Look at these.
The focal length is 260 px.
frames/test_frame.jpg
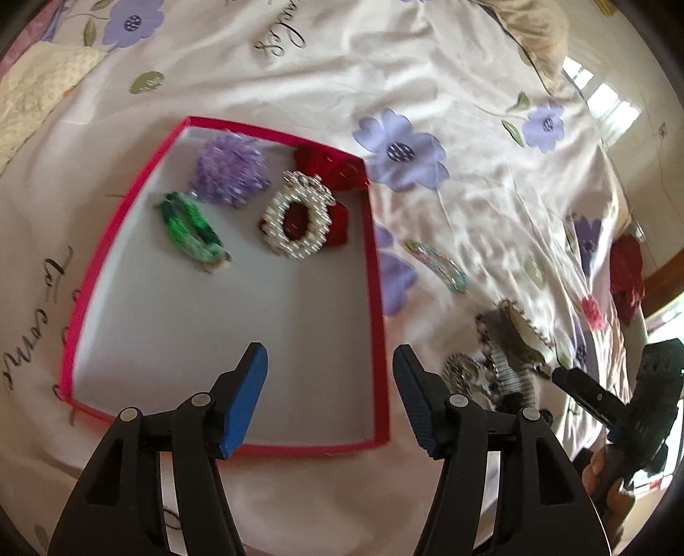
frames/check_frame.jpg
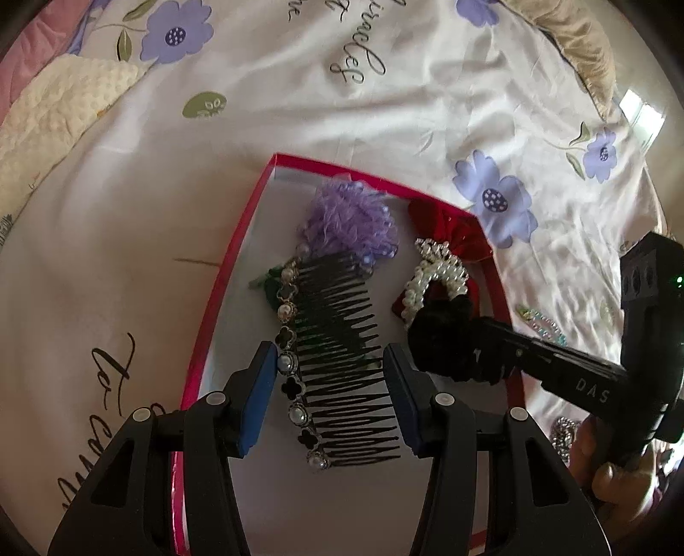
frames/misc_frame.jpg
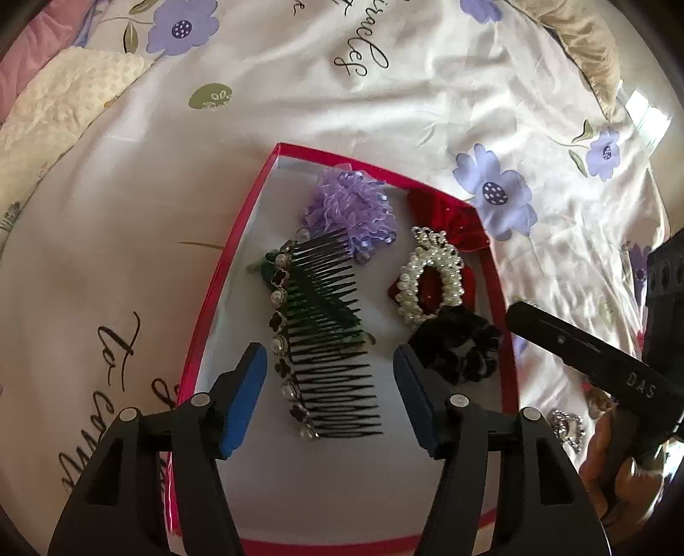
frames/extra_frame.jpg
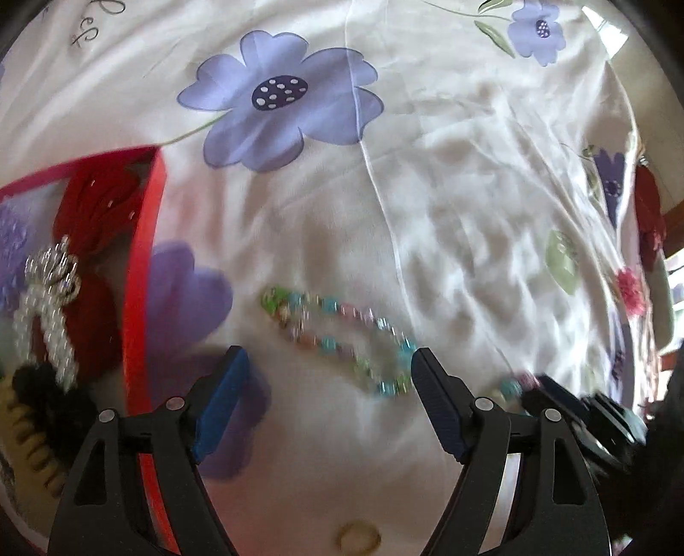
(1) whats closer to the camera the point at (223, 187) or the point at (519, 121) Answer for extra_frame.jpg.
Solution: the point at (223, 187)
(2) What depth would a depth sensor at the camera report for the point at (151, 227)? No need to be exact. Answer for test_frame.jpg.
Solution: 177 mm
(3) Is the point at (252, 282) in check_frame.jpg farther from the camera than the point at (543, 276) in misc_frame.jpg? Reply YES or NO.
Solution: NO
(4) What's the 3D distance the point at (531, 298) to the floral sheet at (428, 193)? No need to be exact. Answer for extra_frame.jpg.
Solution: 113 mm
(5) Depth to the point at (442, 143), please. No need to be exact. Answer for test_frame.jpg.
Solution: 373 mm
